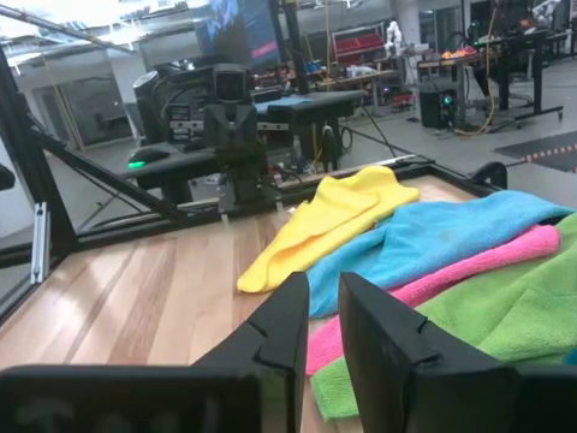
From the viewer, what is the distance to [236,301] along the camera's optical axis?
0.459 metres

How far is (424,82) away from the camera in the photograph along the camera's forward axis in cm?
438.5

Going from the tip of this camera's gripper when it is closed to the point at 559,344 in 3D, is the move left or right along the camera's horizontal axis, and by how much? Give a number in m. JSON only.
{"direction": "right", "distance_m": 0.188}

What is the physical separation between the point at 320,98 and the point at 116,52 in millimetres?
3163

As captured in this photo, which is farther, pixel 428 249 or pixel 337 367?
pixel 428 249

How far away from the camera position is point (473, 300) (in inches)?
14.11

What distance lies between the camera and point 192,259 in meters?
0.597

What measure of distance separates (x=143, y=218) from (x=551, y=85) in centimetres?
619.8

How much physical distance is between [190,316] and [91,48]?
3.935 m

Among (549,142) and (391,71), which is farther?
(391,71)

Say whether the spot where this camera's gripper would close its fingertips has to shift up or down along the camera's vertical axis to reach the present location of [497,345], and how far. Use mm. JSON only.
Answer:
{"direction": "down", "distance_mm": 78}

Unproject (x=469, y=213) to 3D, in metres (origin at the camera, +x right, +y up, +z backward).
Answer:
(0.251, 0.004, -0.541)

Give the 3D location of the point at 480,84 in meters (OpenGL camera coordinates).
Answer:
(2.074, 1.423, -4.222)

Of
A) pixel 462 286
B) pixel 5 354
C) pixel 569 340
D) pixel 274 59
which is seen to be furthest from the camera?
pixel 274 59

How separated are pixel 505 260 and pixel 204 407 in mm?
421

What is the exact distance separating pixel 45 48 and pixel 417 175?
3878mm

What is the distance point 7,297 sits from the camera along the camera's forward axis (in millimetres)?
598

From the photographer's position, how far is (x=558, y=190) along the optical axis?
8.241ft

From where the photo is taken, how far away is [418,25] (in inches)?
166.71

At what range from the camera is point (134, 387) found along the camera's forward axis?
35 millimetres

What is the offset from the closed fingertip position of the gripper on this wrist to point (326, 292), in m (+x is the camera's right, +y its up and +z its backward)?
(0.032, -0.065, -0.322)

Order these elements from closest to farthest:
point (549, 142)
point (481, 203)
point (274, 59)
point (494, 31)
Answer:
point (481, 203) → point (274, 59) → point (549, 142) → point (494, 31)

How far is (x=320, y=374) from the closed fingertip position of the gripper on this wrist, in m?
0.242

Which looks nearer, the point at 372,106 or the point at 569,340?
the point at 569,340

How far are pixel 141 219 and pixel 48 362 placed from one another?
40.9cm

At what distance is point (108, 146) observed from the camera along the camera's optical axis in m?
3.693

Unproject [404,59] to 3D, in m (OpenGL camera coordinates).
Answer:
(1.295, 1.752, -4.362)
